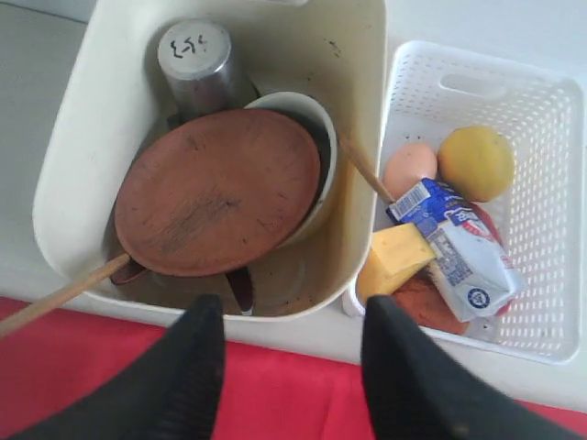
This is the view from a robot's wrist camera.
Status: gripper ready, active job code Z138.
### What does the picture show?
Two pale containers, one with a brown oval item and a metal can and the other with food-like items, sit by a red cloth with dark gripper fingers in front.

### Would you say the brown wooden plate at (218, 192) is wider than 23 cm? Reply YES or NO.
NO

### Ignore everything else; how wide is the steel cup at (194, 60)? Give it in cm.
5.5

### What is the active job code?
The active job code is Z138.

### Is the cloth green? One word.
No

